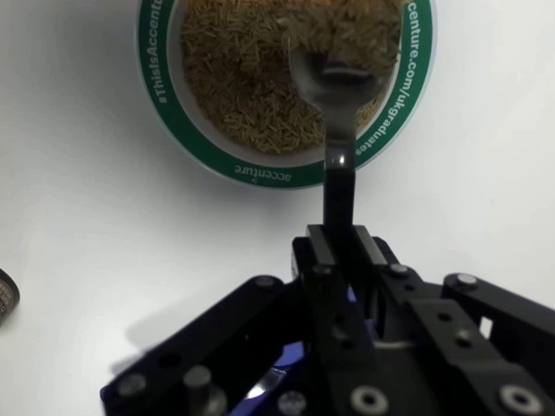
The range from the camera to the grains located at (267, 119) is 25.0 centimetres.
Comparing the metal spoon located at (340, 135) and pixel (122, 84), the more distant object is pixel (122, 84).
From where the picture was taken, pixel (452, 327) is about 9.2 centimetres away.
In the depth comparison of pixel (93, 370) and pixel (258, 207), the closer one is pixel (258, 207).
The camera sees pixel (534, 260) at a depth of 35.6 centimetres.
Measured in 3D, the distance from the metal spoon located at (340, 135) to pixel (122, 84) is 19.3 centimetres.
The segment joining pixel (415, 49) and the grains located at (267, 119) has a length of 9.2 centimetres.
